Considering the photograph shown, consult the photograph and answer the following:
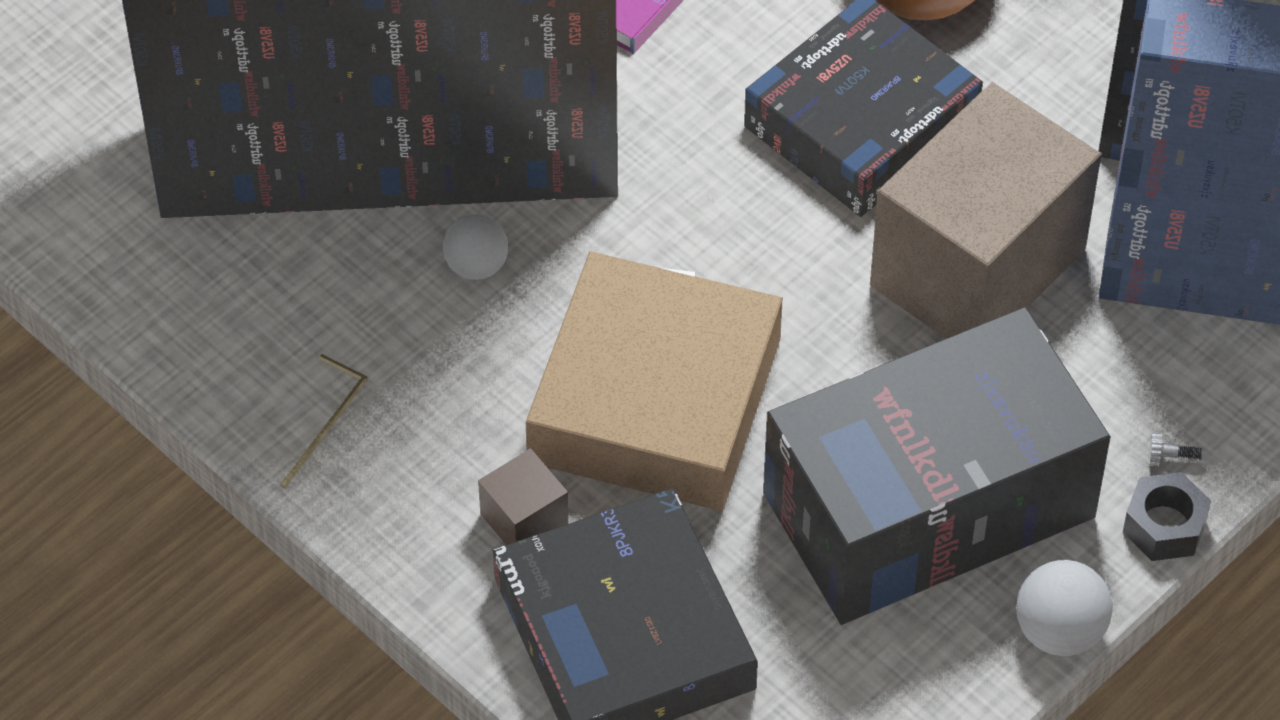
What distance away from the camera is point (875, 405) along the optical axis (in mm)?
1571

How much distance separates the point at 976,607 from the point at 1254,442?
0.15 meters

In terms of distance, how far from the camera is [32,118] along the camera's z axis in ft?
5.71

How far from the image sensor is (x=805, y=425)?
1565mm

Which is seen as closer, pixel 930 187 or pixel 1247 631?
pixel 930 187

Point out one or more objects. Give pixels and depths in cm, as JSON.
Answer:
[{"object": "ball", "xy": [1064, 608], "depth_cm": 154.9}, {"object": "hex key", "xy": [333, 417], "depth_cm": 164.3}]

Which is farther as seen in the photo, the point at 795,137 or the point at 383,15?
the point at 795,137

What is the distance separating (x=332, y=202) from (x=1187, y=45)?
40.3 cm

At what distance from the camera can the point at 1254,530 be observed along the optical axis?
1.63m

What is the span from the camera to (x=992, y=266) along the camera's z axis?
5.277 feet

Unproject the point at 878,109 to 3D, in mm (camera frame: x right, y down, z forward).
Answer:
(108, -113, 1704)

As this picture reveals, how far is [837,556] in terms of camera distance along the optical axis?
61.10 inches

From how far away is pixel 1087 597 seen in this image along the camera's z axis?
1551 millimetres

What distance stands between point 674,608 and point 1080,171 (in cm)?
26.5

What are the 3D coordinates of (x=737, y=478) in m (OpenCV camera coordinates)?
(0.042, 0.051, 1.628)

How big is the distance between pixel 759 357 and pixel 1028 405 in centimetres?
12.4

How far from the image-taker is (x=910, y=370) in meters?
1.58
